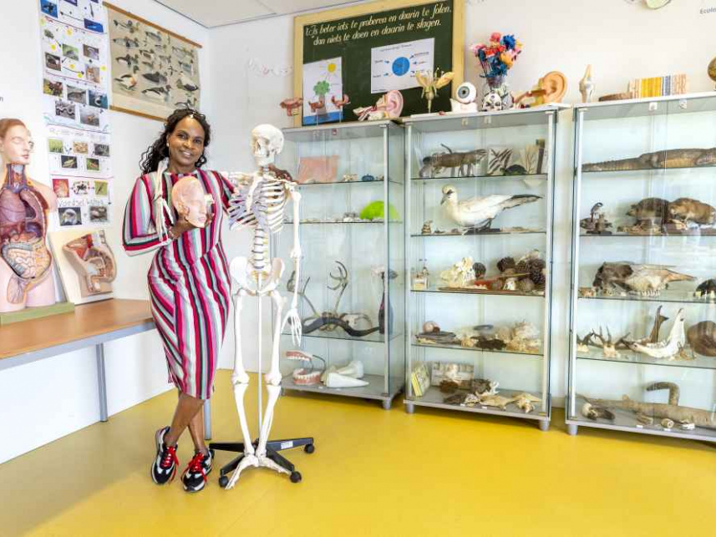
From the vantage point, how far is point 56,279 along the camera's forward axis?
3090 millimetres

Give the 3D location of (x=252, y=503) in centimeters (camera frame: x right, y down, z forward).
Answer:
(-51, 113, 243)

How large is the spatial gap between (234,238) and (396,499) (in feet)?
9.27

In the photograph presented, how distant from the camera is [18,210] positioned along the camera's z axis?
8.64 ft

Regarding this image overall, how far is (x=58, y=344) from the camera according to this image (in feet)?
6.81

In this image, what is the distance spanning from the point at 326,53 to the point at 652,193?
8.56ft

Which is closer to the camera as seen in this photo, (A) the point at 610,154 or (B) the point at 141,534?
(B) the point at 141,534

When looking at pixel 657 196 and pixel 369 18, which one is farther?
pixel 369 18

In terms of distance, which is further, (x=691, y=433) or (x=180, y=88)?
(x=180, y=88)

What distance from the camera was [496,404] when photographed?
346 cm

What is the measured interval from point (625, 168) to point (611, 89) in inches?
23.4

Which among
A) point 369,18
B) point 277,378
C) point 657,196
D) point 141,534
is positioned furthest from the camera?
point 369,18

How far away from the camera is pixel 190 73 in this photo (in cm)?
428

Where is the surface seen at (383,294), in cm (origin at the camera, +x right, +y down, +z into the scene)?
(19, 19, 378)

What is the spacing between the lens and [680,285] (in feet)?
10.7

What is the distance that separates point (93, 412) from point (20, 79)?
213 centimetres

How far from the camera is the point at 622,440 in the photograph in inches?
126

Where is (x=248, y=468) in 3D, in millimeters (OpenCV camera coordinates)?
(-599, 1091, 2760)

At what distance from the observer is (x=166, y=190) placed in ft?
7.94

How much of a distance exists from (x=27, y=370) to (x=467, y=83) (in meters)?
3.26

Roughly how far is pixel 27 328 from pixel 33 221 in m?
0.65

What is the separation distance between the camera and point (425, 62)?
12.5 ft

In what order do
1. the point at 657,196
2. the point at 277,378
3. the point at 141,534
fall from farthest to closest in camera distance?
the point at 657,196 → the point at 277,378 → the point at 141,534
